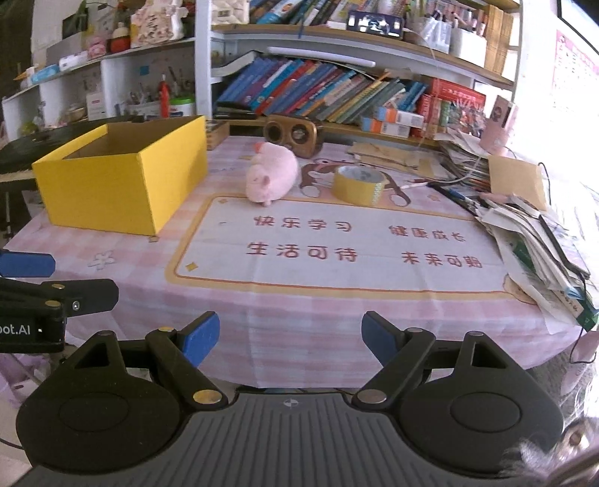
In a selfie-style mirrored version of this photo, is the open yellow cardboard box near (119, 180) on the right side?
A: yes
B: no
A
Cutting a taut straight cable from the camera to each object, which object, the pink plush pig near (271, 178) or the brown speaker near (294, 135), gets the longer cable?
A: the brown speaker
B: the pink plush pig
A
Someone sees this photo reflected in a mirror. Which half, right or left, should they look at to find the part of the open yellow cardboard box near (119, 180)?
A: right
B: left
A
